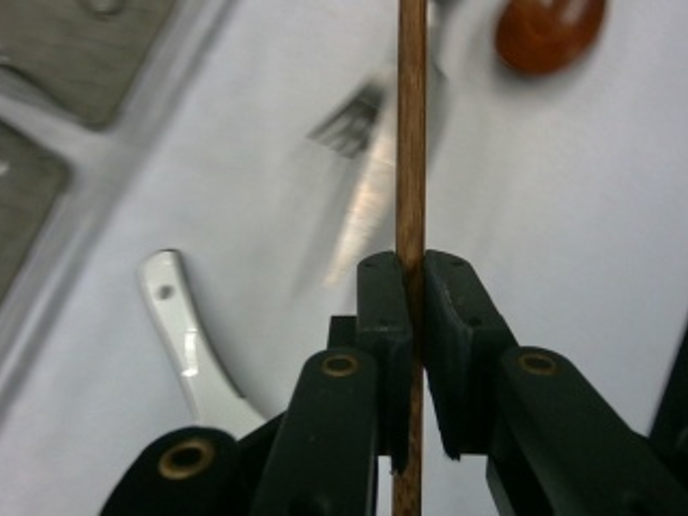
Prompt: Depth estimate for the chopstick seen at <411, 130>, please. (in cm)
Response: 8.7 centimeters or so.

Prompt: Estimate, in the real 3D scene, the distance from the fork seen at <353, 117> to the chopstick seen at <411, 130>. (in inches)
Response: 4.8 inches

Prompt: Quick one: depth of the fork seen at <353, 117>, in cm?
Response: Close to 20.2 centimeters.

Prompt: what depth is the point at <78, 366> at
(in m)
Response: Roughly 0.191 meters.

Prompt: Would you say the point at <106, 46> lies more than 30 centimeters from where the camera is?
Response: nope

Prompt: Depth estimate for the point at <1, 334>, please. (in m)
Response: Roughly 0.196 meters from the viewpoint.

